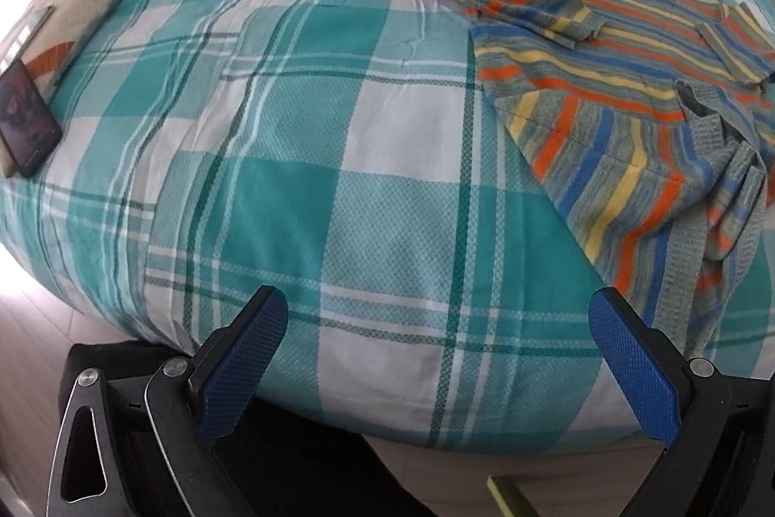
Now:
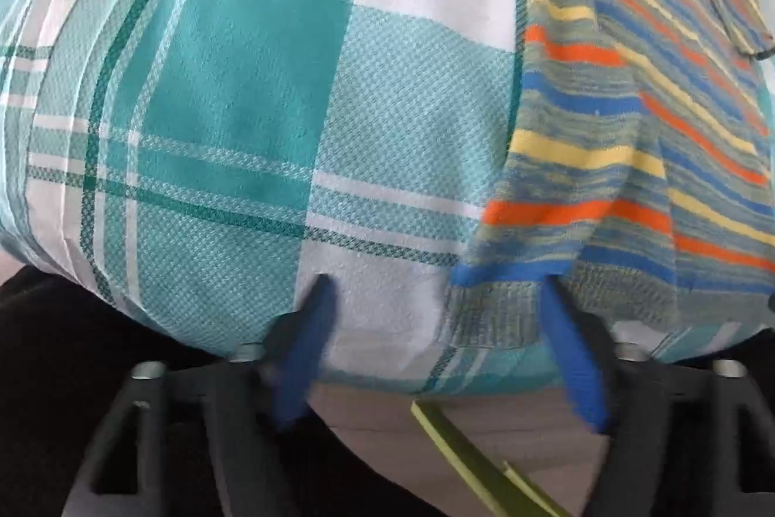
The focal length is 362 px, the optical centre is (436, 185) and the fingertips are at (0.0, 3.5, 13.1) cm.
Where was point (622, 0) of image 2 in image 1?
[578, 95]
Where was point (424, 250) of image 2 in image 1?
[398, 332]
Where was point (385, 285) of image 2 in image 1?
[376, 357]
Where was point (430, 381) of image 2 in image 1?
[432, 433]
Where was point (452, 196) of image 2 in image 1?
[414, 295]
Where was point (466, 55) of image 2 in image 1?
[419, 194]
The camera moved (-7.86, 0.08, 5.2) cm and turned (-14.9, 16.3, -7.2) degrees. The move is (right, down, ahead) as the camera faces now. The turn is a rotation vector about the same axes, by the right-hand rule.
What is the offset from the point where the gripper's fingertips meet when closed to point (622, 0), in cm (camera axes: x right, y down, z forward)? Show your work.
Match in image 1: (578, 95)
Lens distortion: too large to triangulate
Estimated depth ~ 19.9 cm
Right of the camera ~ 12.7 cm
Down from the camera ~ -12.5 cm
From the fingertips = (right, down, depth) - fingertips = (12.7, -12.5, 19.9) - (0.0, 3.5, 13.1) = (12.7, -16.0, 6.8) cm
Between the fingers? no
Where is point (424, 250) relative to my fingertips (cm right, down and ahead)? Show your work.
Match in image 1: (398, 332)
Lens distortion: small
With the camera's turn undone = (398, 332) rotated by (14.9, -16.3, 7.2) degrees = (281, 225)
Parallax in x = 281 - 424 = -143 px
Pixels from centre = 281 - 436 = -155 px
Depth = (focal length * move right - pixels from centre * move ahead) / parallax = (362 * (-7.86) - (-155) * 5.2) / (-143) = (-2845.32 - (-806)) / (-143) = -2039.32 / (-143) = 14.3 cm
Right of the camera = (x - centre x) * depth / focal length = (424 - 436) * 14.3 / 362 = -0.5 cm
Down from the camera = (y - centre y) * depth / focal length = (250 - 185) * 14.3 / 362 = 2.6 cm
From the fingertips = (right, down, depth) - fingertips = (-0.5, 2.6, 14.3) - (0.0, 3.5, 13.1) = (-0.5, -0.9, 1.2) cm
Between the fingers? maybe
